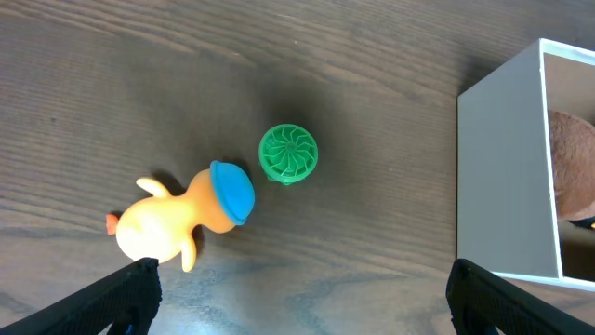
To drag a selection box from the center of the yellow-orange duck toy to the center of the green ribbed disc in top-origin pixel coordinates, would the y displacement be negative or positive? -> Negative.
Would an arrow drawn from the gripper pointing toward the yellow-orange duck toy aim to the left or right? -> Left.
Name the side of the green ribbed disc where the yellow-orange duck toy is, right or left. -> Left.
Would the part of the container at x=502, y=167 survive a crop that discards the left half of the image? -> Yes.
